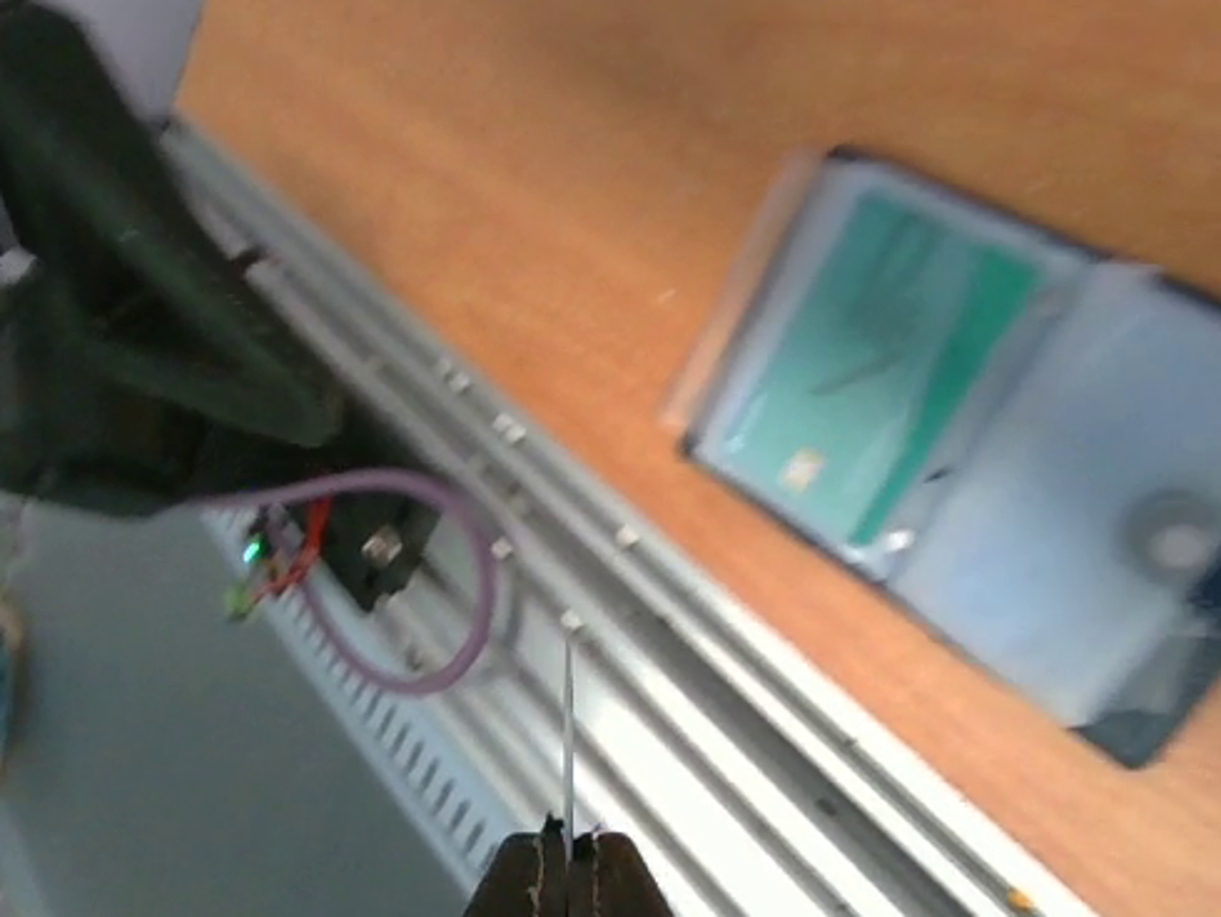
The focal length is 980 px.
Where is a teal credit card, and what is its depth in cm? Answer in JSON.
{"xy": [898, 320], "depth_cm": 26.0}
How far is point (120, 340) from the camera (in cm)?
18.3
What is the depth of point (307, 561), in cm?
42.0
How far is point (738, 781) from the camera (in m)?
0.308
